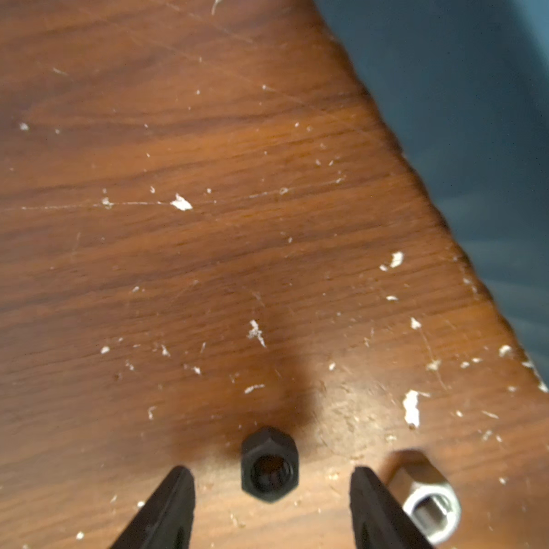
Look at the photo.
Q1. When swapping the black nut at (269, 479) and the silver nut at (429, 508), which object travels toward the right of the frame: the silver nut at (429, 508) or the black nut at (269, 479)?
A1. the black nut

Q2. Drawing a vertical divider line midway between the black nut at (269, 479) and the silver nut at (429, 508), which side of it is the black nut at (269, 479) on, left or right?
A2. left

